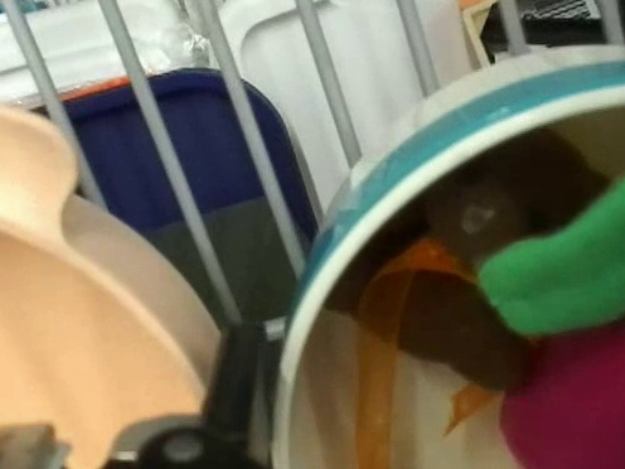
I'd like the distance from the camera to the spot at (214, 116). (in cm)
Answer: Around 59.2 cm.
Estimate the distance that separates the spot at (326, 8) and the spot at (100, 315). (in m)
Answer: Around 0.425 m.
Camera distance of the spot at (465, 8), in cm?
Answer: Around 54.2 cm.
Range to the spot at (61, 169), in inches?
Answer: Around 6.2 in.
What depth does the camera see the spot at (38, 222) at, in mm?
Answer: Around 157 mm.
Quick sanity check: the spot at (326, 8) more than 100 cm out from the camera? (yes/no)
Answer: No.
